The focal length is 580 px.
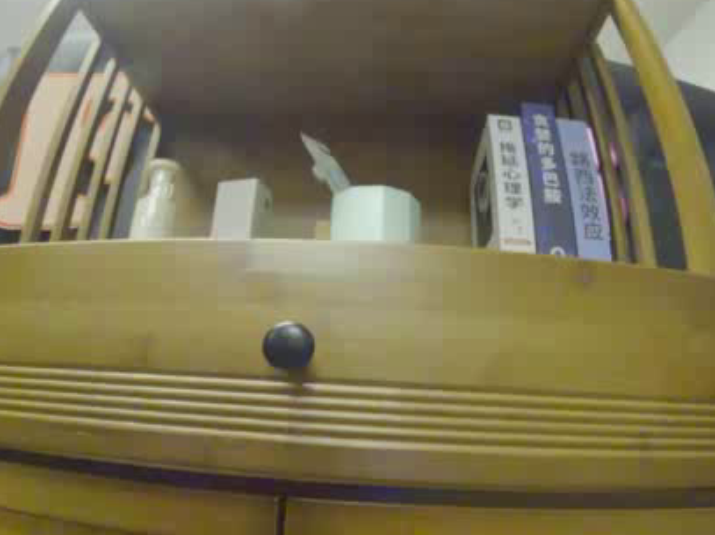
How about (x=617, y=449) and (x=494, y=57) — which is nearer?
(x=617, y=449)

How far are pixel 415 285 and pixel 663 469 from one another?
0.543 ft

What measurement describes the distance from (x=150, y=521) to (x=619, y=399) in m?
0.243

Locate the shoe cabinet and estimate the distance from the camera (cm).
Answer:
[322, 451], 24.1 cm

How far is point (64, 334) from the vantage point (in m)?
0.269

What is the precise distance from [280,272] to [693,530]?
26.9 centimetres

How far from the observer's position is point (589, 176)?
21.33 inches

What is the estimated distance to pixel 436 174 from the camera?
0.741 meters

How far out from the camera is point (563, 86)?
663 millimetres

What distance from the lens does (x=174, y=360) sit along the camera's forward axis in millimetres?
262

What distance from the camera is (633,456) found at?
9.47 inches

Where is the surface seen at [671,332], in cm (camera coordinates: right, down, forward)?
(17.1, 3.0, 27.3)

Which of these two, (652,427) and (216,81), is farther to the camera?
(216,81)

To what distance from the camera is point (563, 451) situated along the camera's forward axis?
0.242m

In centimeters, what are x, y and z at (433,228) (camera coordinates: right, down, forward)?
(9.4, -5.7, 70.1)

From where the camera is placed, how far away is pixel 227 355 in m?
0.264

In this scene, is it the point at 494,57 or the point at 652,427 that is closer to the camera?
the point at 652,427

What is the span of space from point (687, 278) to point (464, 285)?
0.450ft
